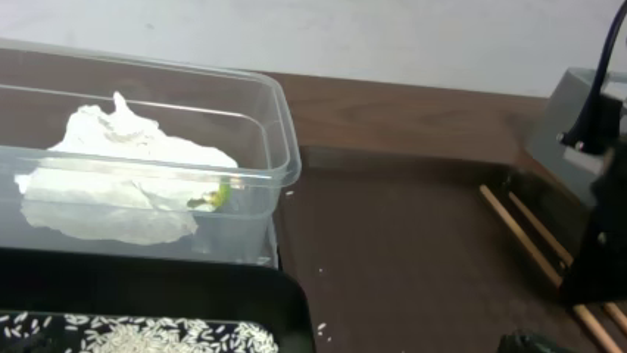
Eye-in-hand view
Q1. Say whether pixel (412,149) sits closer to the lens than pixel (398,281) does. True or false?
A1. false

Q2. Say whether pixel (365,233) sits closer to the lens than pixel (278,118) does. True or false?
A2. false

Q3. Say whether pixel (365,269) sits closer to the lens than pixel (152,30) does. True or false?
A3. true

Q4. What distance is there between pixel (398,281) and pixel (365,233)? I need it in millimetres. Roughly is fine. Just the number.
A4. 53

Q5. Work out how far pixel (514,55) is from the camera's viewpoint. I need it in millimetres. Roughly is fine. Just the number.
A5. 706

